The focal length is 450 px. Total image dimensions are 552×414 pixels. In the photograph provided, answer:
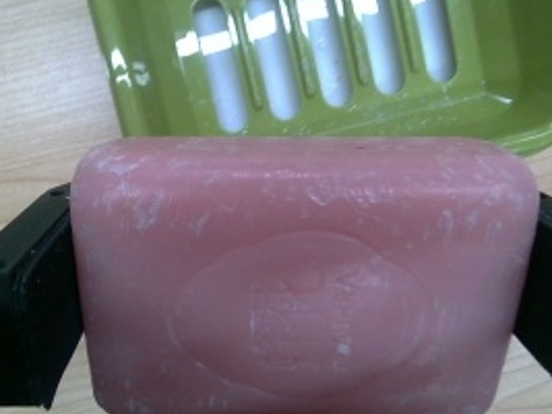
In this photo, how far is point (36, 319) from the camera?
0.221 ft

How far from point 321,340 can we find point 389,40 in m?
0.11

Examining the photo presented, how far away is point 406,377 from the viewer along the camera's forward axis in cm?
8.3

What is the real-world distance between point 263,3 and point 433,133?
0.07 metres

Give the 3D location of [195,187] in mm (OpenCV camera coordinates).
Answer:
(-13, -3, 70)

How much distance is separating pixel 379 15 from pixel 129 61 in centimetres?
8.2

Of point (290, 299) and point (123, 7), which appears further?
point (123, 7)

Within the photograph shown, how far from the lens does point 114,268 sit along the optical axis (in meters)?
0.07

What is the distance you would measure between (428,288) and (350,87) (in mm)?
88

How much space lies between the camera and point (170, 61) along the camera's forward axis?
0.14 m

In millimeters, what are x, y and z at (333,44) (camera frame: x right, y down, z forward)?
(18, -53, 146)

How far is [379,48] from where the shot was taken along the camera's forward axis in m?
0.15

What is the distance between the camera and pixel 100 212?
7.1 cm

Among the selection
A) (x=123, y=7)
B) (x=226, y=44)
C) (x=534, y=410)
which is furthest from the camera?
(x=534, y=410)

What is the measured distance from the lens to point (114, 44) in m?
0.11

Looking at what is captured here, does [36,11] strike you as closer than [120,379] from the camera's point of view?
No

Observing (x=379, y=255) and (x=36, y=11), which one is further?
(x=36, y=11)

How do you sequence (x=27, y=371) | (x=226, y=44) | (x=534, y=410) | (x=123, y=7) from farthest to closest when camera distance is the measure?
(x=534, y=410)
(x=226, y=44)
(x=123, y=7)
(x=27, y=371)

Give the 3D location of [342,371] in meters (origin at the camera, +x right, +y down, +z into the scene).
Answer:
(0.012, 0.029, 0.081)

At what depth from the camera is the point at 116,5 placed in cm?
11.1

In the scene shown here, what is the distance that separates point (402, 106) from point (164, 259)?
104 millimetres

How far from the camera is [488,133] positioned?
0.13 meters

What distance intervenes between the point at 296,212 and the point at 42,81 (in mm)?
120
